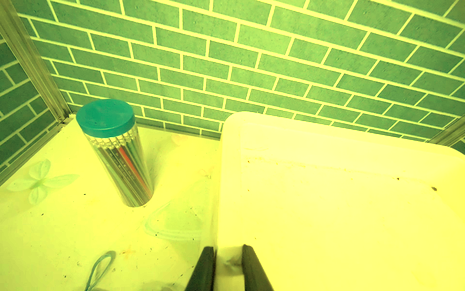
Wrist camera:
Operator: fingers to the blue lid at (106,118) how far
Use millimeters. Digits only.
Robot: 228
